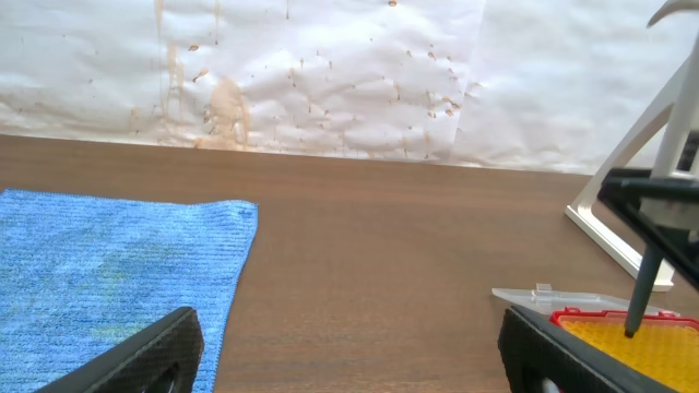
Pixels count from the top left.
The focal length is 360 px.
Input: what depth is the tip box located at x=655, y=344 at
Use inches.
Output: 10.1in
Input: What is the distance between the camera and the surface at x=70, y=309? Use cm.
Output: 28.9cm
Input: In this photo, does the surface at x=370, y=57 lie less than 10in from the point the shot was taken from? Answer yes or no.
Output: no
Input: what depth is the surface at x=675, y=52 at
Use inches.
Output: 23.2in
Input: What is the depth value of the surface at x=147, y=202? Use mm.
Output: 435mm
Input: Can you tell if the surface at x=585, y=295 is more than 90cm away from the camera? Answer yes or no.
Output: no
